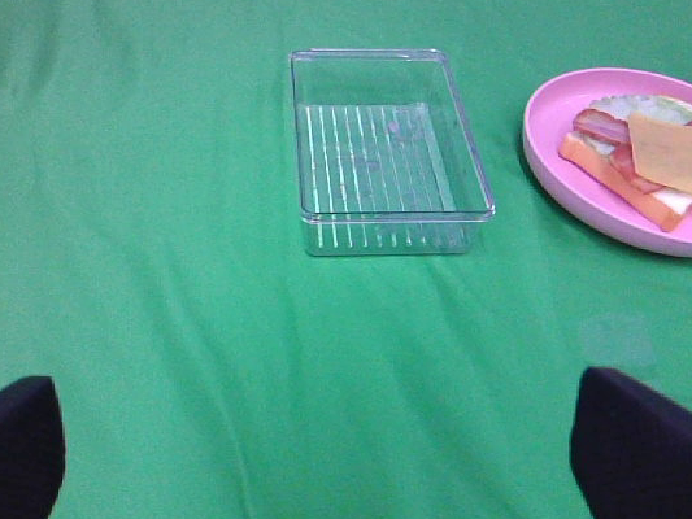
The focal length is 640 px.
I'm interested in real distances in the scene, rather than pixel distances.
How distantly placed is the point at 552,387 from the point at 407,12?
1.429 ft

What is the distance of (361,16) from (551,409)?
17.59 inches

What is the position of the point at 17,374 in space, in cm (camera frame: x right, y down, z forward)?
(-19.7, 6.9, 38.1)

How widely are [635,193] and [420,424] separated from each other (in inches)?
10.32

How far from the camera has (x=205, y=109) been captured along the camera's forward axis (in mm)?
550

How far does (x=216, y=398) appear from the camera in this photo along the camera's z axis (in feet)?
1.262

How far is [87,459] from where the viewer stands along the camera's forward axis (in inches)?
13.94

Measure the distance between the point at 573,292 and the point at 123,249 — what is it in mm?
319

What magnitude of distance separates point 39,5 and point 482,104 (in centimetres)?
44.2

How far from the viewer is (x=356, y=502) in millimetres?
356

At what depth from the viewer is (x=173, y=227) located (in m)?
0.464

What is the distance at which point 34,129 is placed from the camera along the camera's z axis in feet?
1.684

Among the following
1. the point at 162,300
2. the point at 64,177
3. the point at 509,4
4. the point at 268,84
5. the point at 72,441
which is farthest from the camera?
the point at 509,4

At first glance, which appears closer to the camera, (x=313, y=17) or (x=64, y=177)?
(x=64, y=177)

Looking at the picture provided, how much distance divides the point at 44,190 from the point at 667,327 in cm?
45.7

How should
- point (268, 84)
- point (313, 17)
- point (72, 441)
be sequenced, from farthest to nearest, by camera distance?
point (313, 17), point (268, 84), point (72, 441)

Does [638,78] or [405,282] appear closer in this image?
[405,282]

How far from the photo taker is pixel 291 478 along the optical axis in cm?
36.1

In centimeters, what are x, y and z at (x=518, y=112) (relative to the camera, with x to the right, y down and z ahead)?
(15.6, -13.4, 58.8)

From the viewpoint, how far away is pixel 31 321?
40.5 cm

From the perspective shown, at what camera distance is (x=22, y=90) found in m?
0.541

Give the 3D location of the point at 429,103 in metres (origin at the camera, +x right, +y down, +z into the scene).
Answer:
(0.075, -0.142, 0.582)

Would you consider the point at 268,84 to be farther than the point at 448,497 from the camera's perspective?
Yes
